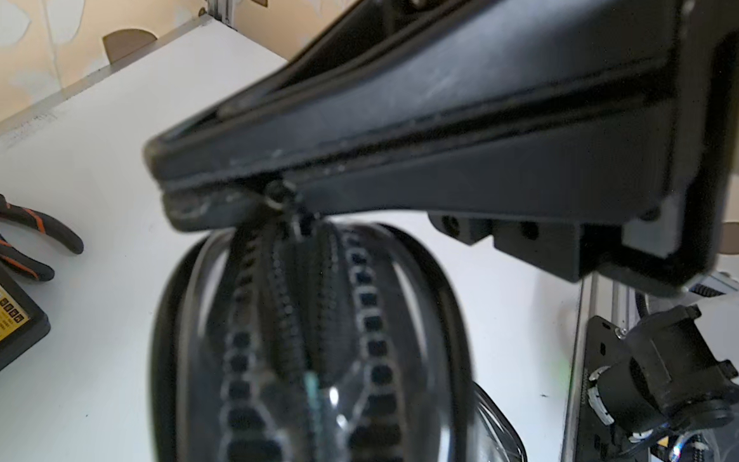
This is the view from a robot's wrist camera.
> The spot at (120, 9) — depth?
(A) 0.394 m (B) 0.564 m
(B) 0.564 m
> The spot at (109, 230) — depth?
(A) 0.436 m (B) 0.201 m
(A) 0.436 m
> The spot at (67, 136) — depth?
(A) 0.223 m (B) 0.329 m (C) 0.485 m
(C) 0.485 m
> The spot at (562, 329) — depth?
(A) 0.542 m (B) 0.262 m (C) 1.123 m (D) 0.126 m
(A) 0.542 m
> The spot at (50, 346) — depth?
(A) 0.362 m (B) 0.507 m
(A) 0.362 m
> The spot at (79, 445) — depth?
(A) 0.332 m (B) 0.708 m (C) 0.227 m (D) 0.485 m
(A) 0.332 m
